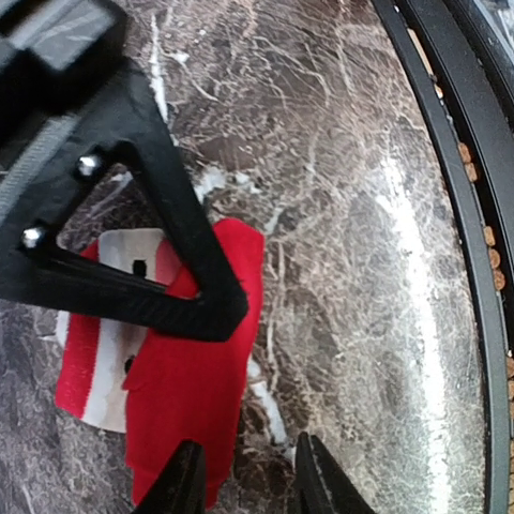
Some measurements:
Input: The gripper must shift which way to line up with the red fabric sock located at column 184, row 384, left or right? Use a full sentence.
Output: Horizontally, the red fabric sock located at column 184, row 384 is offset from the gripper to the left.
Input: Depth estimate for the red fabric sock located at column 184, row 384, please. Answer in centimeters. Use a full sentence.
Output: The distance between the lens and the red fabric sock located at column 184, row 384 is 10.5 cm.
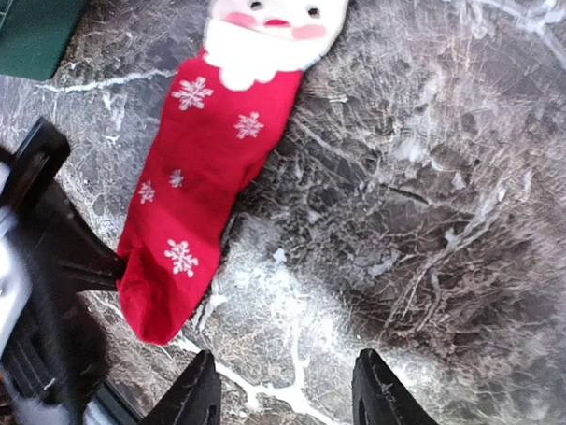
Input: The gripper must shift which way to line up with the green divided tray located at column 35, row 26, left or right? Use a full sentence.
Output: Horizontally, the green divided tray is offset from the gripper to the left.
Input: Depth estimate for the green divided tray, please. Answer in centimeters. Use a full sentence.
Output: The distance between the lens and the green divided tray is 20.7 cm.
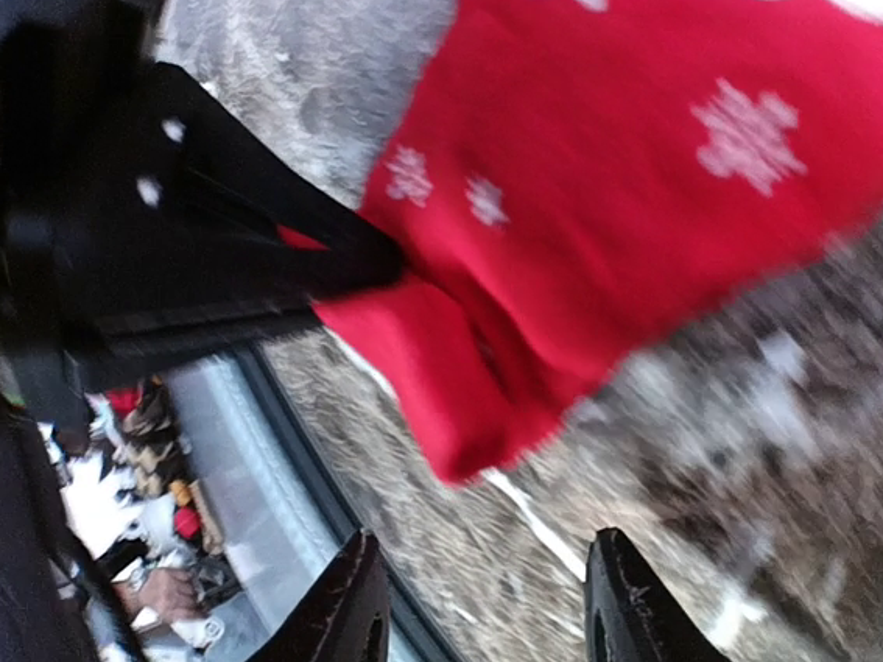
Input: The gripper must shift which way to line up with the red snowflake sock, left or right? Use a full sentence.
Output: Horizontally, the red snowflake sock is offset from the gripper to the right.
Input: Depth estimate for the black edge rail, please. Answer in centimeters. Use a full sentence.
Output: The distance between the lens and the black edge rail is 19.4 cm.
